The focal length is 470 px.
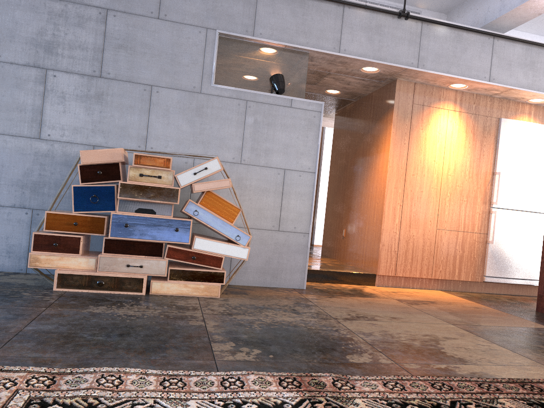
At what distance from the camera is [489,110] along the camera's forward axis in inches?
255

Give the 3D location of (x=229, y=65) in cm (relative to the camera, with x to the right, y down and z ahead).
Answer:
(-69, -165, 519)

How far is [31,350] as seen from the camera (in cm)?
247

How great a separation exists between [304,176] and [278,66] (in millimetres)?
1287

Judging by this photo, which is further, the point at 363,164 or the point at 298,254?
the point at 363,164

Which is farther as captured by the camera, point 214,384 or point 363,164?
point 363,164

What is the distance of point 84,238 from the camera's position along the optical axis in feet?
13.9

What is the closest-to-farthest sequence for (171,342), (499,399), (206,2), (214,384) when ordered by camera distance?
1. (214,384)
2. (499,399)
3. (171,342)
4. (206,2)

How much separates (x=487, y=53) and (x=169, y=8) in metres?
3.84

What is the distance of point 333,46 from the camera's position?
5.38 metres

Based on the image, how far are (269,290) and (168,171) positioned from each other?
1680 mm

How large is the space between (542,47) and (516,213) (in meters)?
2.21

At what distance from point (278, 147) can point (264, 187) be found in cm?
47

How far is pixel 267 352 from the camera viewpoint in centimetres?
284

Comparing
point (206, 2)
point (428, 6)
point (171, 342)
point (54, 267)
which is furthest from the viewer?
point (428, 6)

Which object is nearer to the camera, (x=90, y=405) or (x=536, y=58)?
(x=90, y=405)

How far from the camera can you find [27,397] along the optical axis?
6.10ft

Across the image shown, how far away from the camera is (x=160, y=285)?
424 centimetres

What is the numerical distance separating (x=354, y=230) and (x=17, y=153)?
14.5 feet

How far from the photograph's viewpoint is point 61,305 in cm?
348

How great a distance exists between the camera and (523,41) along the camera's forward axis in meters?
5.88

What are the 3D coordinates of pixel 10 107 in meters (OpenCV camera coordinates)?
(-2.74, -1.04, 4.58)

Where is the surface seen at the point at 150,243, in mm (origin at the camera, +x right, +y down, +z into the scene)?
(-1289, 266, 4271)
